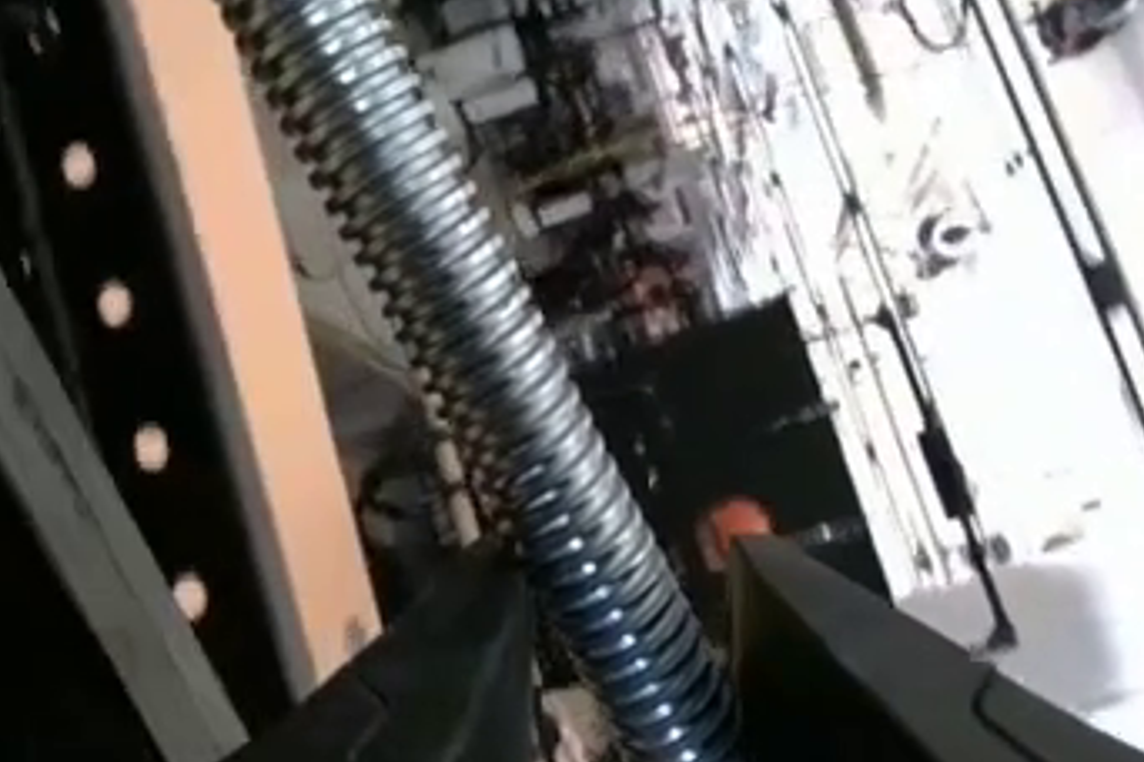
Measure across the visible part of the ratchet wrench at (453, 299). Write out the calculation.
Real size ≈ 1.2 cm
Edges: (393, 329), (516, 268)
Apparent size = √((516 − 393)² + (329 − 268)²) = 137 px
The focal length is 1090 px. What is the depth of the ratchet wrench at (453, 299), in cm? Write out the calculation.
Depth = focal length × real size ÷ apparent size = 1090 × 1.2 ÷ 137 = 9.5 cm
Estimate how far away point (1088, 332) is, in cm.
286.2
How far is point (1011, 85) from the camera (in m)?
2.96
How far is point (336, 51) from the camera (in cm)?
9.2
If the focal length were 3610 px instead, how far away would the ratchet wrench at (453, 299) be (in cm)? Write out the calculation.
Depth = focal length × real size ÷ apparent size = 3610 × 1.2 ÷ 137 = 31.6 cm
